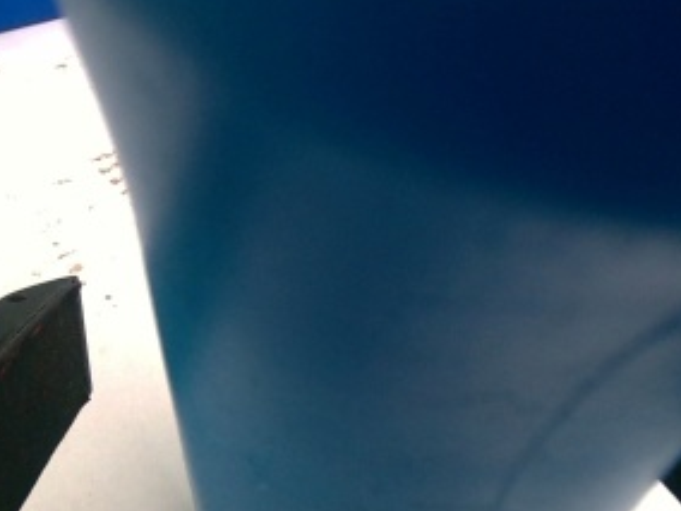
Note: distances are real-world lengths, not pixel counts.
distance the spot at (3, 262) to the spot at (13, 185) - 2.2 inches.
distance camera to the spot at (164, 440) - 6.3 inches.
the spot at (13, 185) depth value - 9.4 inches.
